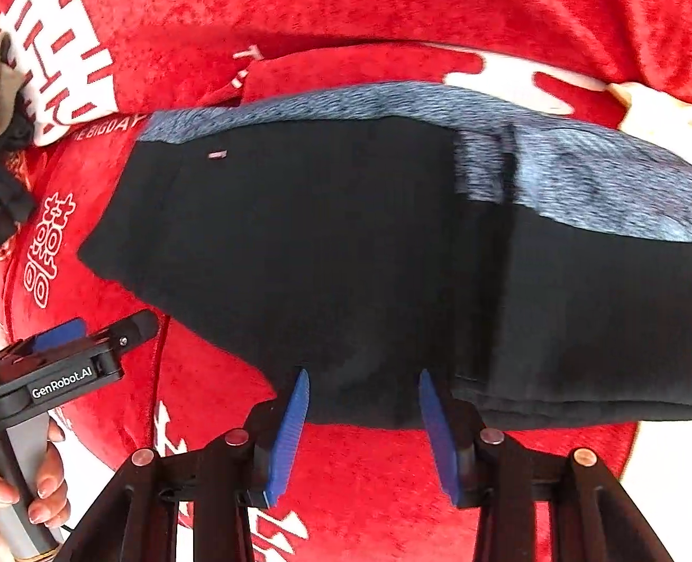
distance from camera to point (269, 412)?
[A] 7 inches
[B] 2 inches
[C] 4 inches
[C] 4 inches
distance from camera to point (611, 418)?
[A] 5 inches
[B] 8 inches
[A] 5 inches
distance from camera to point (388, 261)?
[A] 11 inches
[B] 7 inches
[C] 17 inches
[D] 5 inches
[B] 7 inches
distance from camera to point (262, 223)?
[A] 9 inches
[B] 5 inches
[A] 9 inches
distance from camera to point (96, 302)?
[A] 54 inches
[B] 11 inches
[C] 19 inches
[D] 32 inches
[B] 11 inches
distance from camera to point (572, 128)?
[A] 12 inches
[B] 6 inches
[B] 6 inches
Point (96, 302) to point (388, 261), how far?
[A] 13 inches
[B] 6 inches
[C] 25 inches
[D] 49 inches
[A] 13 inches
